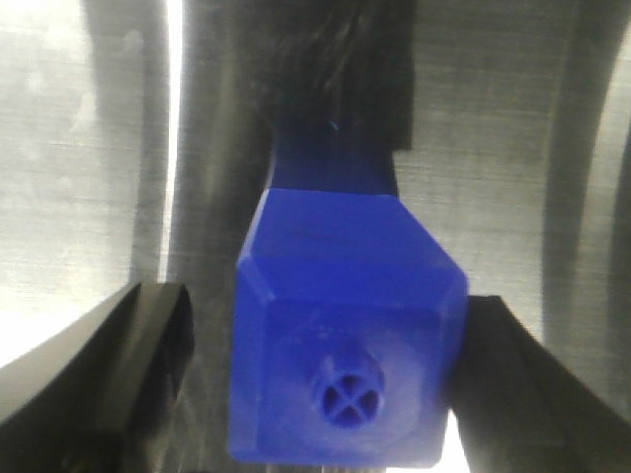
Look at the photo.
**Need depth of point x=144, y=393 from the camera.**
About 8.1 cm from the camera.

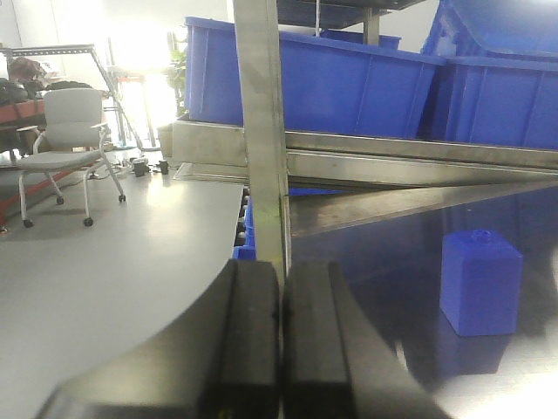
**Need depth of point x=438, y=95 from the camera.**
About 82.5 cm from the camera.

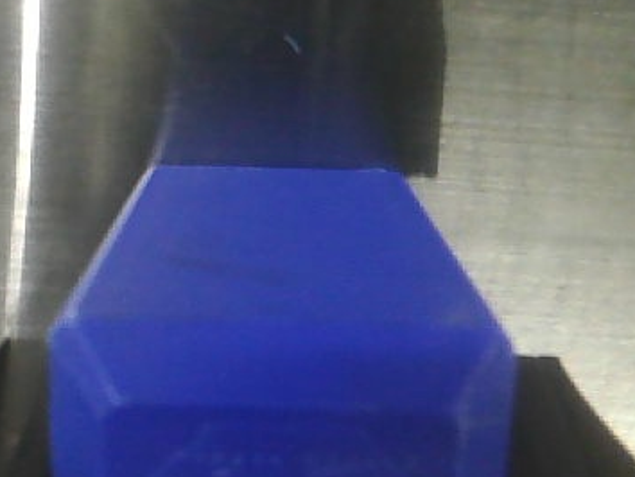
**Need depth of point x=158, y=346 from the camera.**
About 8.1 cm from the camera.

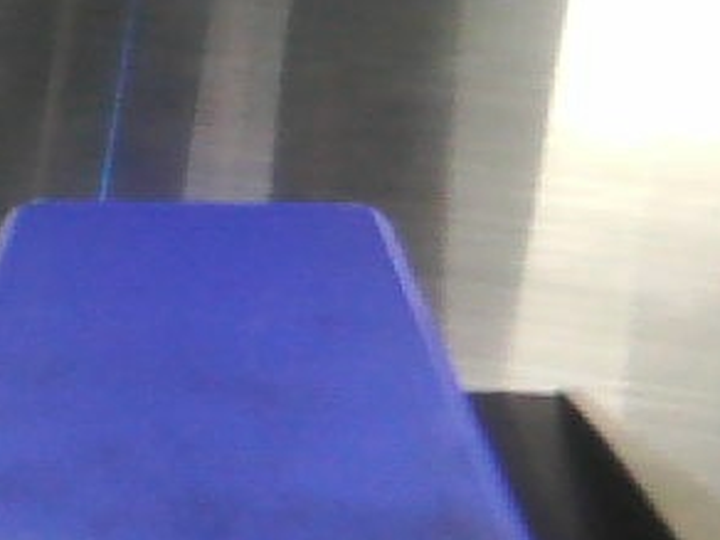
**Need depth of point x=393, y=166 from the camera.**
About 23.1 cm from the camera.

